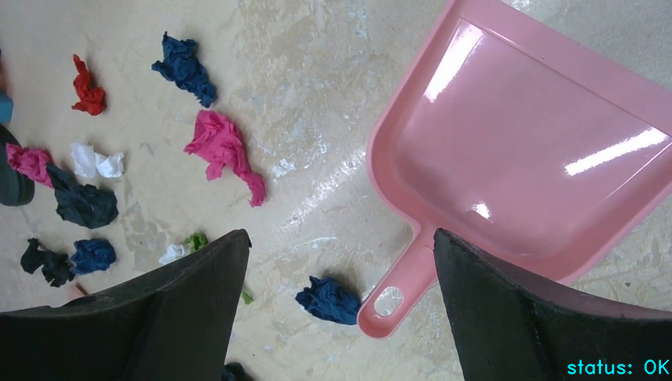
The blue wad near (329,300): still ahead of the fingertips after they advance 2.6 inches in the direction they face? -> no
